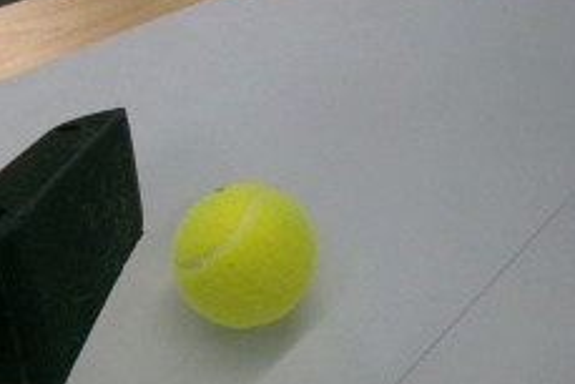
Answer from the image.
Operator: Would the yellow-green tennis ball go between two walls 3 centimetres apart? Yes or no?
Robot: no
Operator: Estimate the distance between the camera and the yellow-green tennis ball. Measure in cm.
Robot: 22.9
